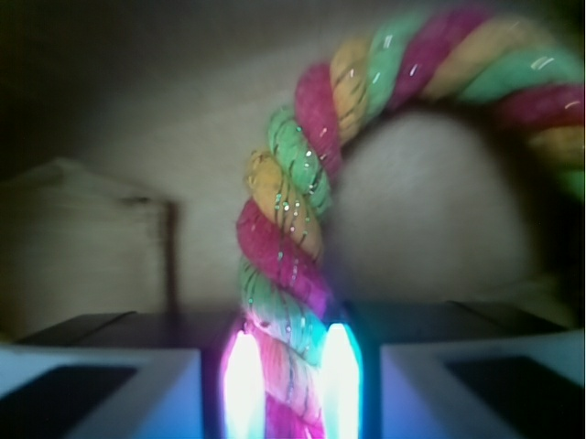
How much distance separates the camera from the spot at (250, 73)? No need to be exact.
About 8 centimeters from the camera.
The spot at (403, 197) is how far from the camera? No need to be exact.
I'd estimate 8 centimeters.
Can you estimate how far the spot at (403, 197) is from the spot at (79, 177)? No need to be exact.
approx 9 centimeters
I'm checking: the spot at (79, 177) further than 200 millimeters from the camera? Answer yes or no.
No
